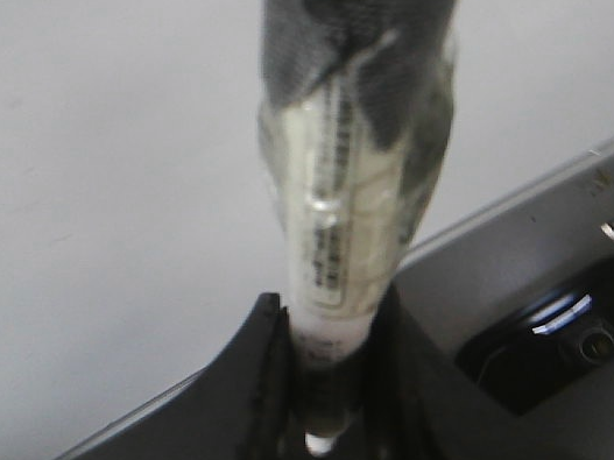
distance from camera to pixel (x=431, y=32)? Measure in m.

Approx. 0.059 metres.

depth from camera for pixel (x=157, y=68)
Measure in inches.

Approx. 8.1 inches.

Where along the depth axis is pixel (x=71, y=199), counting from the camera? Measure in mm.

Approx. 238 millimetres.

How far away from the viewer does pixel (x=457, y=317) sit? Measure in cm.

Approx. 105.5 centimetres.

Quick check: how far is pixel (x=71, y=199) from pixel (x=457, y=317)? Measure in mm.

Approx. 915 millimetres.

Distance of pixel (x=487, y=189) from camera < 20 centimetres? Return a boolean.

False

